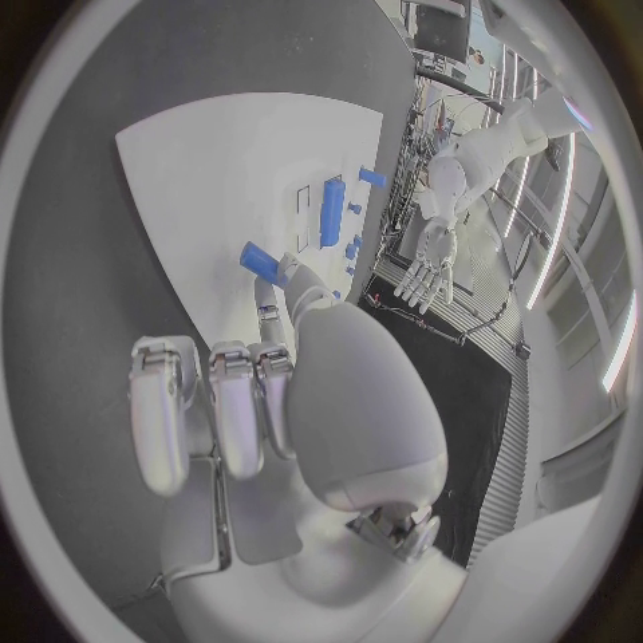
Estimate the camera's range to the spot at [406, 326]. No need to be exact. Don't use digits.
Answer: One hundred twenty-one centimetres
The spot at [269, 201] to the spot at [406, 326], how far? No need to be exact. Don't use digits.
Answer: One hundred twenty-eight centimetres
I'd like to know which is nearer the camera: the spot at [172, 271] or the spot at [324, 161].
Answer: The spot at [172, 271]
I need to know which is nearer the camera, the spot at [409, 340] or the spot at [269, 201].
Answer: The spot at [269, 201]
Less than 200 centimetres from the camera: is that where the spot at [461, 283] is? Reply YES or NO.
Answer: YES
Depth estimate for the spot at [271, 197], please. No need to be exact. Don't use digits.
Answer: Fourteen centimetres
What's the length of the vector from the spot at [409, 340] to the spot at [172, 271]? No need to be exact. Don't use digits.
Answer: One hundred thirty-one centimetres
